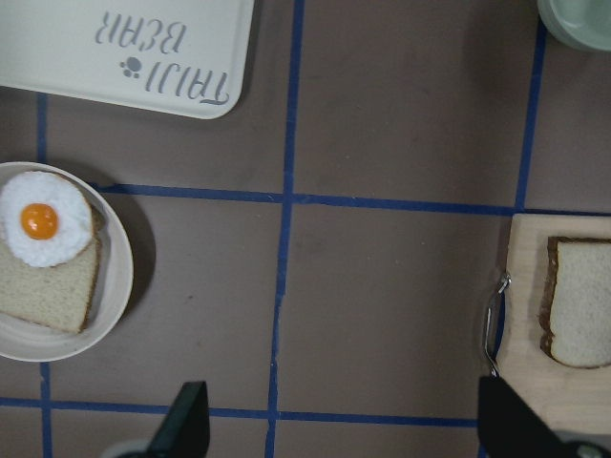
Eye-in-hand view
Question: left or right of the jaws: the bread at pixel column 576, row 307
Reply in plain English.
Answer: In this image, the bread at pixel column 576, row 307 sits on the gripper's right.

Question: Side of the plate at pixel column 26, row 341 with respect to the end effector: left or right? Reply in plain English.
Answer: Horizontally, the plate at pixel column 26, row 341 is offset from the gripper to the left.

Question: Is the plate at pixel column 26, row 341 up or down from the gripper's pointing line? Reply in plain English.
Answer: In the tool frame, pointing straight at the plate at pixel column 26, row 341 requires the gripper to move down.

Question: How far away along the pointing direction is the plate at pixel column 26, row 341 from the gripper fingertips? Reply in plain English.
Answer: The along-axis distance from the fingertips to the plate at pixel column 26, row 341 works out to 28.4 centimeters.

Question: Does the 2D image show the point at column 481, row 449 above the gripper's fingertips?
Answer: No.

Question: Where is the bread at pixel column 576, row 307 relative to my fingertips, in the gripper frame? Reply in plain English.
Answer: In the end effector's own frame, reaching the bread at pixel column 576, row 307 takes a move of 25.7 centimeters right, 5.3 centimeters down and 28.1 centimeters forward.

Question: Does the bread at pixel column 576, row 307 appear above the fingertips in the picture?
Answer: Yes.

